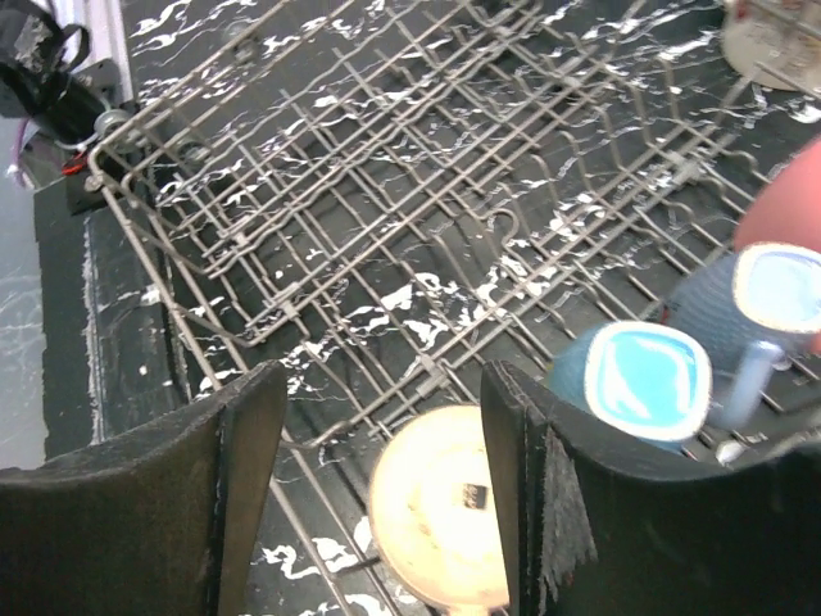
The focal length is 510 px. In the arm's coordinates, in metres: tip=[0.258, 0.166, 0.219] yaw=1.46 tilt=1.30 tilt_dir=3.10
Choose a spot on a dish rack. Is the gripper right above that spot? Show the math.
Dish rack: pixel (389, 211)
Where the gripper would land: (439, 430)
Error right in the picture ≈ -0.048 m
Error up in the picture ≈ 0.190 m
Picture right, in the arm's axes = (cos(yaw), sin(yaw)) = (cos(1.46), sin(1.46)) = (0.111, 0.994)
Picture up, in the arm's axes = (-sin(yaw), cos(yaw)) = (-0.994, 0.111)
Move = error right * picture right + error up * picture up = -0.048 * (0.111, 0.994) + 0.190 * (-0.994, 0.111) = (-0.194, -0.027) m
New position = tip + move = (0.258, 0.166) + (-0.194, -0.027) = (0.064, 0.139) m
Length of the move = sqrt((-0.194)^2 + (-0.027)^2) = 0.196 m
Lined up (within 0.02 m)? 0.196 >= 0.02, so no
